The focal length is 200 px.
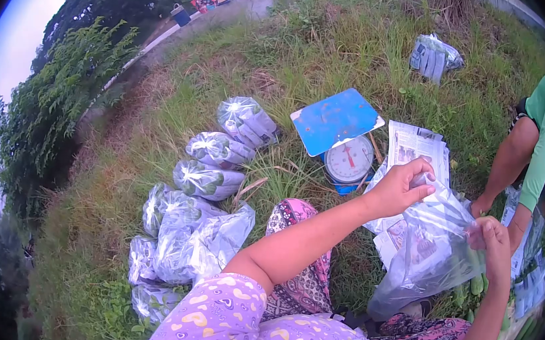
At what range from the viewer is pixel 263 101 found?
1.245m

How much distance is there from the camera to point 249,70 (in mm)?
1587

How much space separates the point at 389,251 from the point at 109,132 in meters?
3.036

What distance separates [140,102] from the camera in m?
2.104

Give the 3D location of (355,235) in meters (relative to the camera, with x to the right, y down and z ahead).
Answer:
(0.318, 0.250, 0.703)

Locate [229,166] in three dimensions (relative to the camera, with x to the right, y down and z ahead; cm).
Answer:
(-21.9, -2.0, 102.2)

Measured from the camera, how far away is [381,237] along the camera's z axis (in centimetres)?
64.6

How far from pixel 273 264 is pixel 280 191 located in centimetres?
48.1

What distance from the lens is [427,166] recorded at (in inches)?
9.42

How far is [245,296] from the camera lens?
22.9cm

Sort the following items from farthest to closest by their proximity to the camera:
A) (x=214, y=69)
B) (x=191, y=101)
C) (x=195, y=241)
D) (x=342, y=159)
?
1. (x=214, y=69)
2. (x=191, y=101)
3. (x=342, y=159)
4. (x=195, y=241)

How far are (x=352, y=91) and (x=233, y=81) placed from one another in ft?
3.112

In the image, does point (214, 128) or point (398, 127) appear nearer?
point (398, 127)

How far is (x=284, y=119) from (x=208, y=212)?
0.555 meters

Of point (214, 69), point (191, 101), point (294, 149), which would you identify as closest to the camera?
point (294, 149)

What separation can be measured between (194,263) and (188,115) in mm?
1049

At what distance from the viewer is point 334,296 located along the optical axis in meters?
0.548

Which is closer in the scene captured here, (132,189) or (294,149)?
(294,149)

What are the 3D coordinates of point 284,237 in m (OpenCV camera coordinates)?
(0.020, 0.109, 0.316)

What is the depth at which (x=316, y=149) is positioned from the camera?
2.227ft

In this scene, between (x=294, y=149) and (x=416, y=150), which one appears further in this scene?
(x=294, y=149)

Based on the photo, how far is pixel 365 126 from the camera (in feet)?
2.129

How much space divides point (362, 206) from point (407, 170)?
0.289 ft
